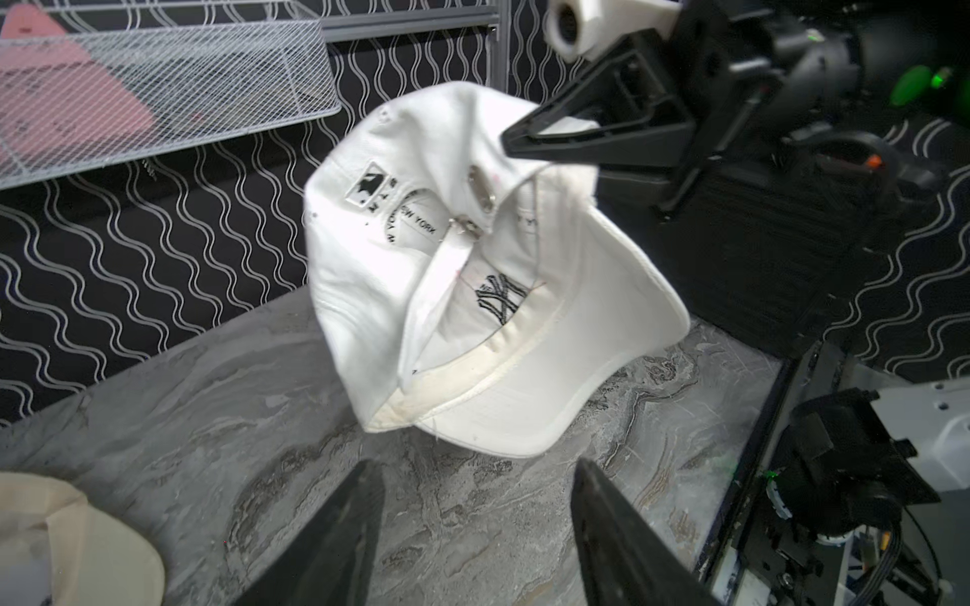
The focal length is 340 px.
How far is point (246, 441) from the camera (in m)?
0.440
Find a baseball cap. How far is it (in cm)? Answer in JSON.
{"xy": [76, 558], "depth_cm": 32.6}
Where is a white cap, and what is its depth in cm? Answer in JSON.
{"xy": [486, 295], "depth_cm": 24.3}
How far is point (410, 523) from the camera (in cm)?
37.0
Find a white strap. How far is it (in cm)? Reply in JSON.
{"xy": [429, 299], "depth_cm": 20.6}
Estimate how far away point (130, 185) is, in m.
0.465
